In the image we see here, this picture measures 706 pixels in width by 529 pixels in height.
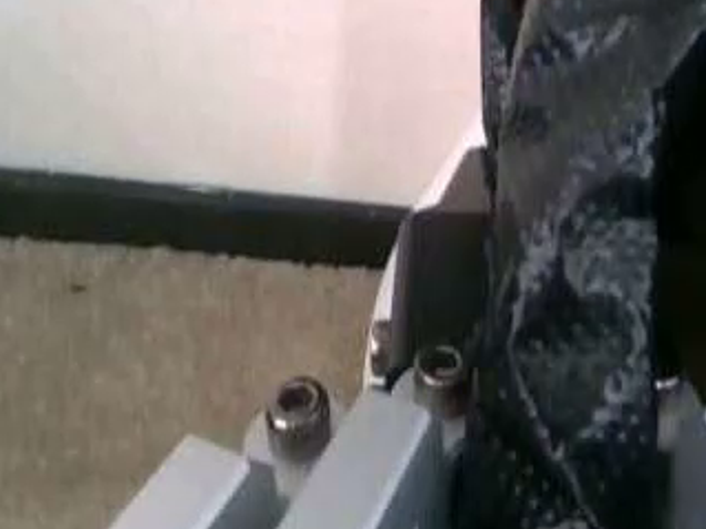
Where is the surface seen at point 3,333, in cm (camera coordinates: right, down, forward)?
(-23.1, 3.3, 51.4)

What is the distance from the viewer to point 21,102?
1.590 ft

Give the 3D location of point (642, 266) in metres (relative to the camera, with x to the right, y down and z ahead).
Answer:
(0.035, 0.000, 0.083)

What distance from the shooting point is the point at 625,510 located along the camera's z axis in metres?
0.081

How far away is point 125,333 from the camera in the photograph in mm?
530

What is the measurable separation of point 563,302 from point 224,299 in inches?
19.25

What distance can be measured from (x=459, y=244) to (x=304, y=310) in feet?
1.488

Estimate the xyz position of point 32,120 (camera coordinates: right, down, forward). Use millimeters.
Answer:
(-208, -72, 494)

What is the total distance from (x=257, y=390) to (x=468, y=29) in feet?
0.787

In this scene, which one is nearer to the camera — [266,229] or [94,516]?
[94,516]

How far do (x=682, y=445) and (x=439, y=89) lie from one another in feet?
1.366

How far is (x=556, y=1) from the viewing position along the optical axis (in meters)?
0.093

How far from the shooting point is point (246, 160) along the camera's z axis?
1.716 ft

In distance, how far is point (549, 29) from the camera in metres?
0.093

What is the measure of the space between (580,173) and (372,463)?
3.6cm

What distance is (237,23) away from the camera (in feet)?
1.478

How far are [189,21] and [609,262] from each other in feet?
1.324

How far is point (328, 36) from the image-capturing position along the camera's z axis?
458mm

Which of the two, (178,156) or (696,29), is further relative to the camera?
(178,156)

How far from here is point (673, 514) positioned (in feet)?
0.284

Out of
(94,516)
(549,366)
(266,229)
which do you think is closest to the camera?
(549,366)

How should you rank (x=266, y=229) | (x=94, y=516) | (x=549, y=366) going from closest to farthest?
(x=549, y=366)
(x=94, y=516)
(x=266, y=229)

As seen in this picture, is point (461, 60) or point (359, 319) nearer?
point (461, 60)
